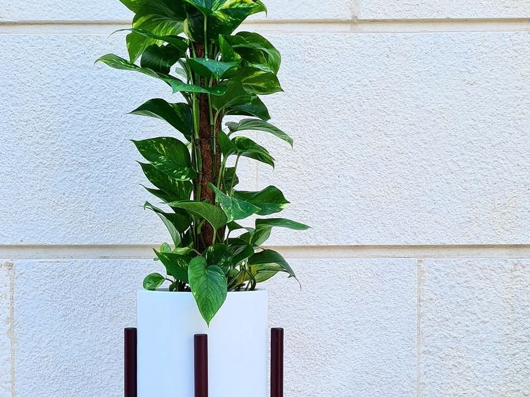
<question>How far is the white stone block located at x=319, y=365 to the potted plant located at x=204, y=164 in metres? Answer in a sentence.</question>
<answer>The segment joining the white stone block located at x=319, y=365 and the potted plant located at x=204, y=164 has a length of 0.61 m.</answer>
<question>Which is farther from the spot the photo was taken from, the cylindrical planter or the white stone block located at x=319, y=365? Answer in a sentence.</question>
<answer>Between the cylindrical planter and the white stone block located at x=319, y=365, the object deeper in the scene is the white stone block.</answer>
